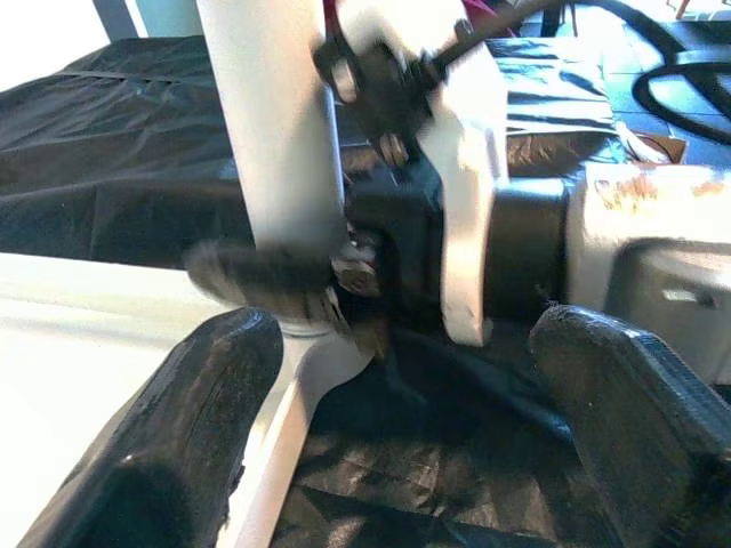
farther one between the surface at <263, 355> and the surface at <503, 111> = The surface at <503, 111>
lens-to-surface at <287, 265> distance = 6.3 inches
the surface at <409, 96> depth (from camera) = 4.5 inches
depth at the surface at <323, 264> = 6.0 inches
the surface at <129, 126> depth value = 16.9 inches
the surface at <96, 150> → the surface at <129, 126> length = 2.0 inches
